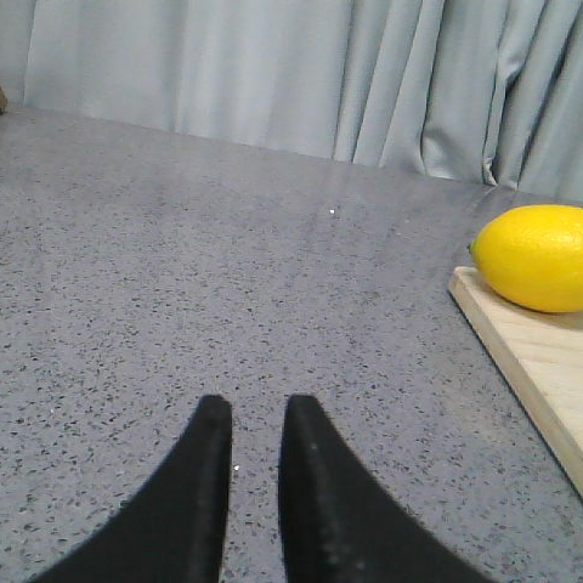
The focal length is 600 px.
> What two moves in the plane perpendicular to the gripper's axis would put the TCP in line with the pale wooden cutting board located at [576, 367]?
It's 172 mm right and 91 mm down in the gripper's frame.
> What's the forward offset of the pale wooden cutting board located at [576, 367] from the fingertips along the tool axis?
Roughly 184 mm ahead of the tips.
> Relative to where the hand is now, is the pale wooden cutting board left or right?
I'm going with right.
